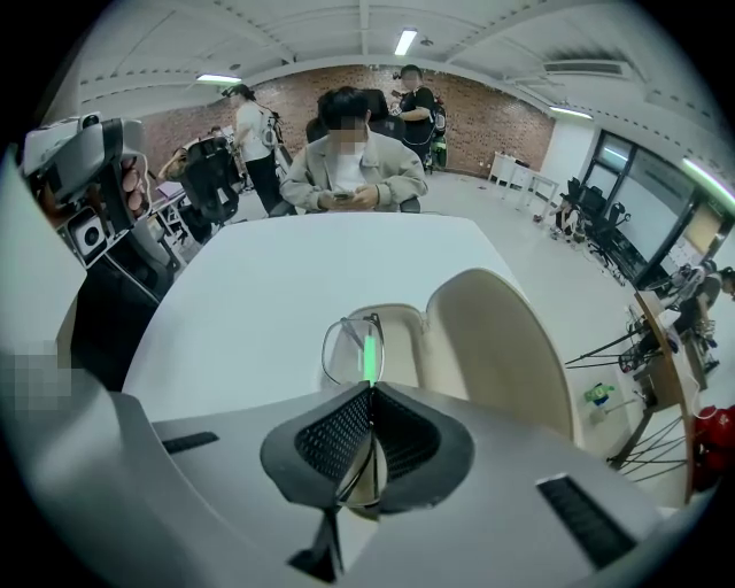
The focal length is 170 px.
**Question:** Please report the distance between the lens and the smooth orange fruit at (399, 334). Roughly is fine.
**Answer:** Not in this picture

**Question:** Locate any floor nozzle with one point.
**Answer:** Floor nozzle not found

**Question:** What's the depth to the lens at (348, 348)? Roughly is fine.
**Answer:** About 16 centimetres

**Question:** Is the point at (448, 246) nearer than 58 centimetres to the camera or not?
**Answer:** Yes

